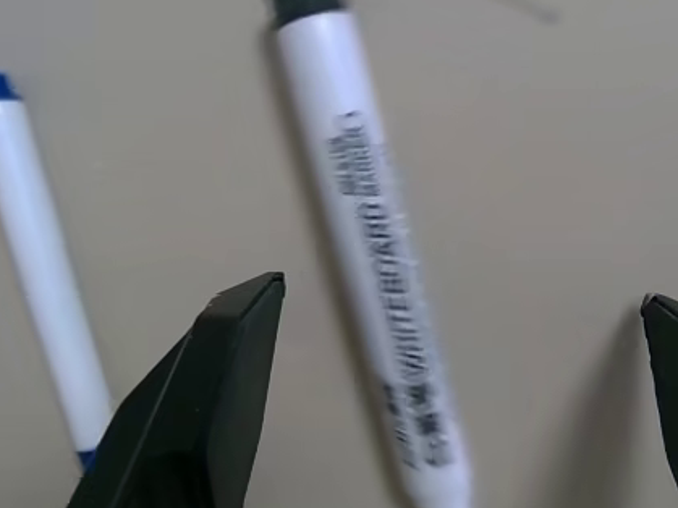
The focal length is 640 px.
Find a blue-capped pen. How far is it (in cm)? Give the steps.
Position in the image: (38, 270)
Edge pixels: (18, 274), (69, 258)
Size in the image = sqrt((69 - 18)^2 + (274 - 258)^2) = 53 px
Actual size: about 1.1 cm
Depth = focal length * actual size / size in the image = 640 * 1.1 / 53 = 13.3 cm
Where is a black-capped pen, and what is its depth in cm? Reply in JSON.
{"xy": [364, 253], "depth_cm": 13.8}
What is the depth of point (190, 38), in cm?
14.0
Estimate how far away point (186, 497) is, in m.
0.081
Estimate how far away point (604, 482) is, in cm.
15.8
